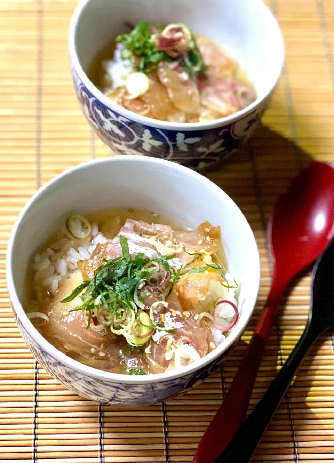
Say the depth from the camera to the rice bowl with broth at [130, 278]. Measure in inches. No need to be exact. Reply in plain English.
The depth is 12 inches.

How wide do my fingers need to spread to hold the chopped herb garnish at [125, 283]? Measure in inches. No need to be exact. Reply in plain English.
3 inches or so.

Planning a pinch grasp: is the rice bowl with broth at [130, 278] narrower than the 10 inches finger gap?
yes

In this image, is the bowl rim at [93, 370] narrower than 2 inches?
no

